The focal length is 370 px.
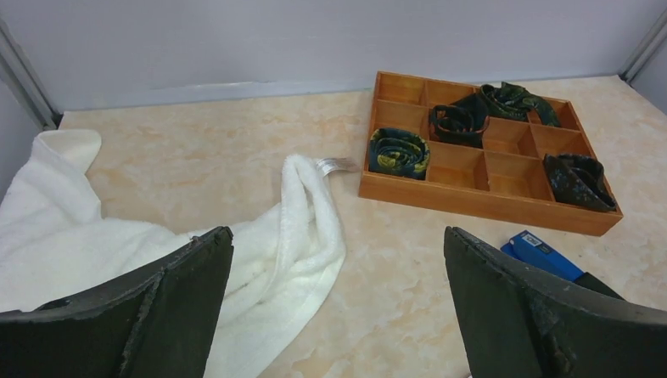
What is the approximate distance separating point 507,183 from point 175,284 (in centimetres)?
55.2

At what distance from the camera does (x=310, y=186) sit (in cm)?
47.7

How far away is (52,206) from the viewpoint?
0.452 meters

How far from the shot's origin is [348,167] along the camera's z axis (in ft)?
1.779

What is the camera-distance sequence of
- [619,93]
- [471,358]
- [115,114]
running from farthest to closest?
[619,93] > [115,114] > [471,358]

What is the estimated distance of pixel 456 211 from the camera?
0.513 metres

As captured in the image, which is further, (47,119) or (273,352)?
(47,119)

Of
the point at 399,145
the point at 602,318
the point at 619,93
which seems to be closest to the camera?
the point at 602,318

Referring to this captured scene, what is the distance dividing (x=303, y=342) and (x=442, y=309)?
16.3 centimetres

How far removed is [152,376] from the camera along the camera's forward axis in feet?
0.279

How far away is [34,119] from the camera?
23.21 inches

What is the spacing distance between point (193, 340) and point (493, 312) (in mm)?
88

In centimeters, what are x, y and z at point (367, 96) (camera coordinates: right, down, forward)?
(6.3, -17.4, 69.0)

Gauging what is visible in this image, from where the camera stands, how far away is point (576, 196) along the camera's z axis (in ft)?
1.521

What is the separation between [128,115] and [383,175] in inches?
17.14

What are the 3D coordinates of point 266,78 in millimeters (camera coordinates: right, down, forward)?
(-122, -203, 674)

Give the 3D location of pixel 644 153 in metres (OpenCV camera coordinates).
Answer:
(0.552, -0.063, 0.637)

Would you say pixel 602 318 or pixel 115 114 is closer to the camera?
pixel 602 318

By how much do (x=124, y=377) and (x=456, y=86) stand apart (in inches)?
26.28

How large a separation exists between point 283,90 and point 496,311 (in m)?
0.642

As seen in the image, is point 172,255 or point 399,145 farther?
point 399,145

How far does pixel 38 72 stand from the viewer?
57.3cm

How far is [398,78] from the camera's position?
2.138 ft
